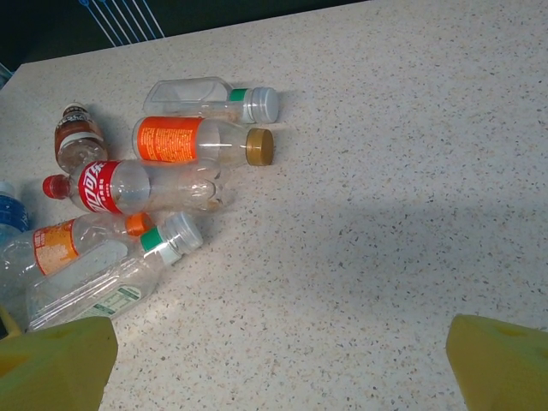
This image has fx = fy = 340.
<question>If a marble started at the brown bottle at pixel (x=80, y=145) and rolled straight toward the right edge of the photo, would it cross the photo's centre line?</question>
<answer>yes</answer>
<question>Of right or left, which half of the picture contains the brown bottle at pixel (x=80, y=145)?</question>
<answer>left</answer>
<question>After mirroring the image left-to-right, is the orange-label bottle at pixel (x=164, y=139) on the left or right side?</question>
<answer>right</answer>
